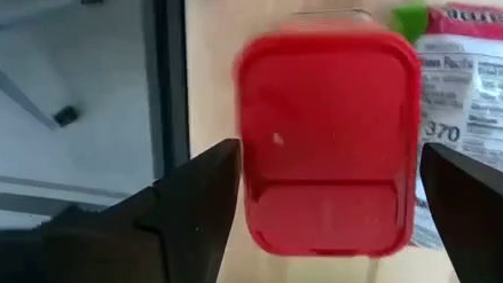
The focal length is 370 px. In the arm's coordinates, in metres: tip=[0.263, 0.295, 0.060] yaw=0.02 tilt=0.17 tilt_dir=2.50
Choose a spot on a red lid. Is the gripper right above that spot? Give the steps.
Red lid: at (329, 84)
Going straight down, the gripper lands at: (334, 156)
Gap right in the picture ≈ -0.001 m
Gap up in the picture ≈ 0.025 m
Picture right, in the arm's axes = (cos(yaw), sin(yaw)) = (cos(0.02), sin(0.02)) = (1.000, 0.020)
Picture up, in the arm's axes = (-sin(yaw), cos(yaw)) = (-0.020, 1.000)
Move = gap right × picture right + gap up × picture up = -0.001 × (1.000, 0.020) + 0.025 × (-0.020, 1.000) = (-0.002, 0.025) m
Goal = tip + move = (0.263, 0.295) + (-0.002, 0.025) = (0.261, 0.320) m
Length of the move = √((-0.002)² + 0.025²) = 0.025 m
Lined up (within 0.02 m)? 0.025 ≥ 0.02, so no
